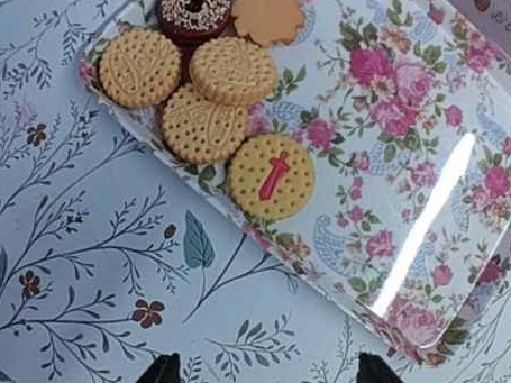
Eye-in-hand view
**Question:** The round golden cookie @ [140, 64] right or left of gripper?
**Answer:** Left.

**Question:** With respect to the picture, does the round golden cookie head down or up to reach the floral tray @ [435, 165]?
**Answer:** Down.

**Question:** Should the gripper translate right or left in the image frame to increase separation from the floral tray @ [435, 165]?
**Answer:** Left.

